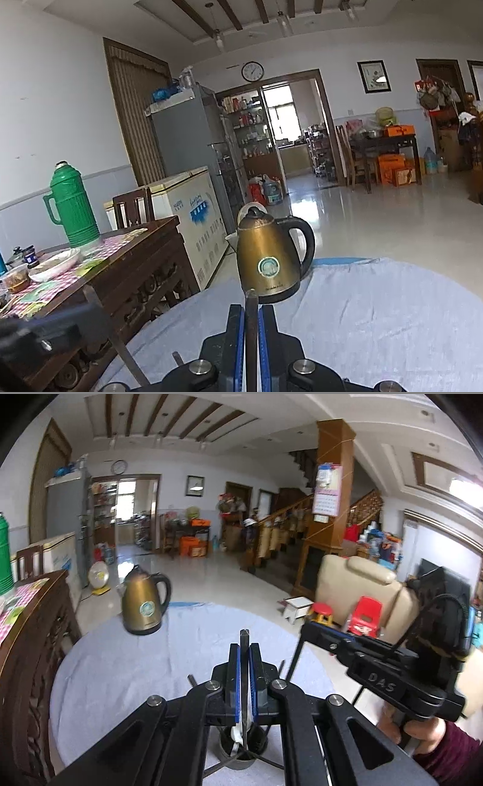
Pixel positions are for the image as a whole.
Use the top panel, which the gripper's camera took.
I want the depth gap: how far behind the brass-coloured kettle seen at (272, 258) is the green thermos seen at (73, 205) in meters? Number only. 0.2
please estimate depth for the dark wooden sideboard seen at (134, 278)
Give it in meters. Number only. 0.8
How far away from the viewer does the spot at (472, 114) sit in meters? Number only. 2.1
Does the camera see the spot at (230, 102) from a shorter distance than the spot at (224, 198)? no
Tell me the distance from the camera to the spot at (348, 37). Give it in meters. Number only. 4.0
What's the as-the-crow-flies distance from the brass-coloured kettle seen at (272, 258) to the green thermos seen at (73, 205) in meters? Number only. 0.7
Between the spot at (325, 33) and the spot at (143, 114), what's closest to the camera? spot at (143, 114)
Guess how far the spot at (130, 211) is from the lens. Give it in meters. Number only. 1.6
